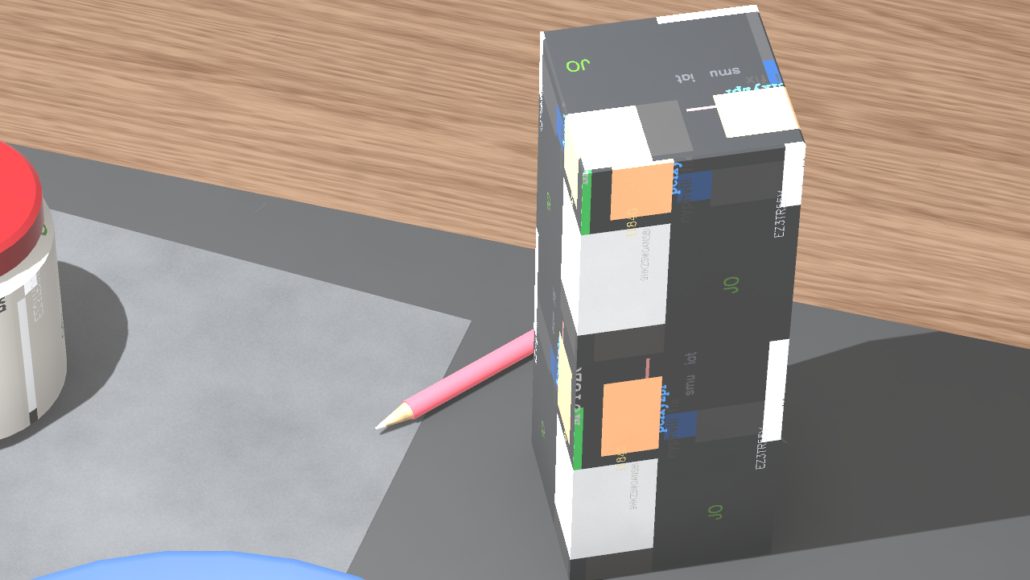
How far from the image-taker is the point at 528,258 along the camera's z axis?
1582mm

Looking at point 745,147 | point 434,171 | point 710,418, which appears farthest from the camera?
point 434,171

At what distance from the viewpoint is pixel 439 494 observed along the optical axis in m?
1.501

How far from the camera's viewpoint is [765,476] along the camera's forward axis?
145.1 centimetres

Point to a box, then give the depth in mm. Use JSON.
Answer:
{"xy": [663, 288], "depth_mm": 1373}

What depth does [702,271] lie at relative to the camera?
53.95 inches

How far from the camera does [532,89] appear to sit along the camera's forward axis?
8.814ft

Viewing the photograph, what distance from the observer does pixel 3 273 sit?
1.457m

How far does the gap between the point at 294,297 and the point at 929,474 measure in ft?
0.806

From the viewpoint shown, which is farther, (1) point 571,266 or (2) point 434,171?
(2) point 434,171

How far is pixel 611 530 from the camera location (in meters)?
1.455

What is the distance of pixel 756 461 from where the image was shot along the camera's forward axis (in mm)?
1445

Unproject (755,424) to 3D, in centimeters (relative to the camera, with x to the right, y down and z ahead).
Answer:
(8.2, 4.5, 143.0)

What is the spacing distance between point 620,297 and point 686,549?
135mm

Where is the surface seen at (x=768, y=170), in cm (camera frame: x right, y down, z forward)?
(8.1, -3.8, 134.3)

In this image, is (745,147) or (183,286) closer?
(745,147)

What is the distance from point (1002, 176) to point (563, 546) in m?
1.209

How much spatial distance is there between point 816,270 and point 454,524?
3.644 feet
